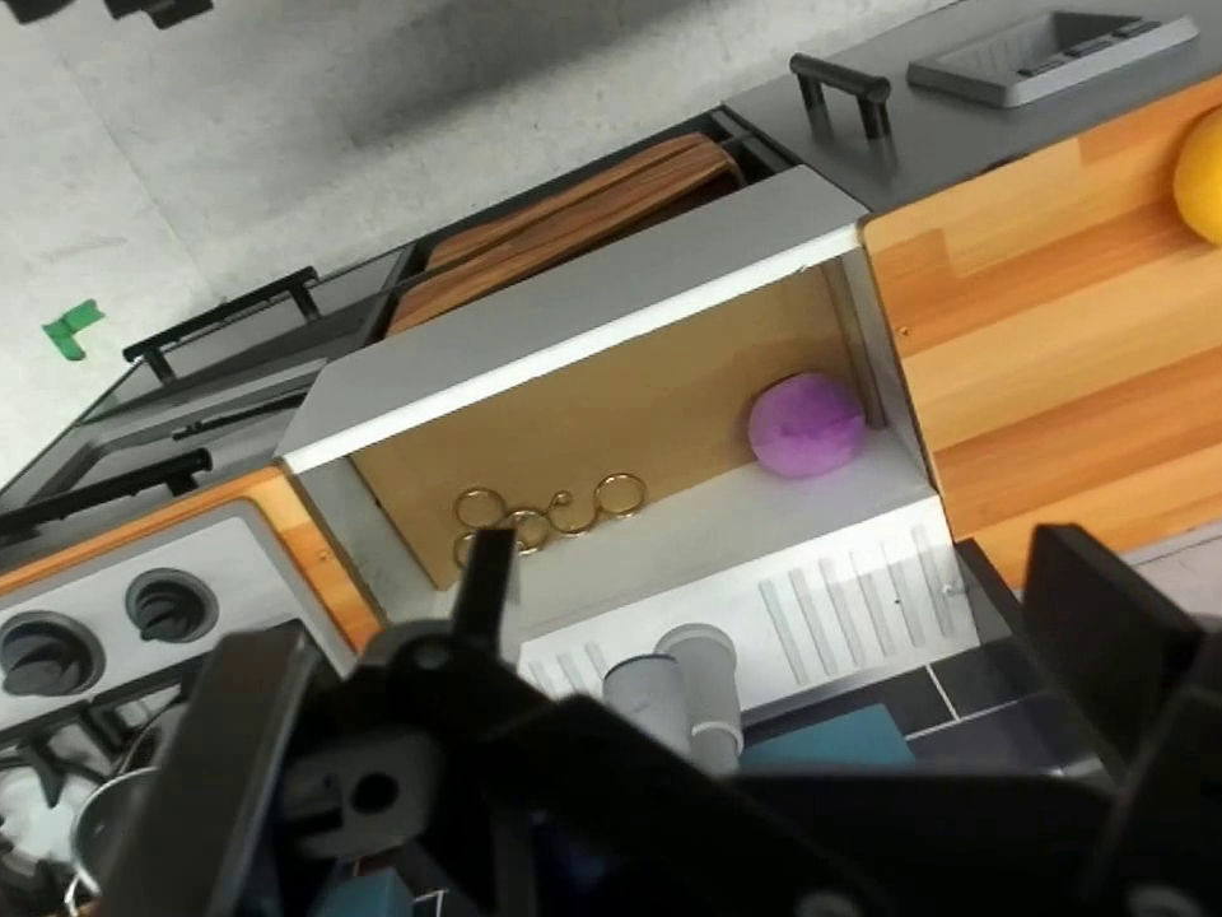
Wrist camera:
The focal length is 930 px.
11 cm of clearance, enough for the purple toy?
Yes
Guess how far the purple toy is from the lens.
The distance between the camera and the purple toy comes out to 58.1 cm.
